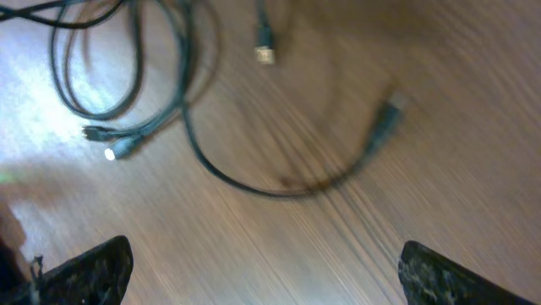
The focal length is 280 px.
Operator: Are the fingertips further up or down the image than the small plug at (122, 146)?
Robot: down
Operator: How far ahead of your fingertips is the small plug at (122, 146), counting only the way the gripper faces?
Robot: approximately 18.4 cm
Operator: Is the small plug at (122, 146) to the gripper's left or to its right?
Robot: left
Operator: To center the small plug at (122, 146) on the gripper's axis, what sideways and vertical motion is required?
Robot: left 15.0 cm; down 4.0 cm
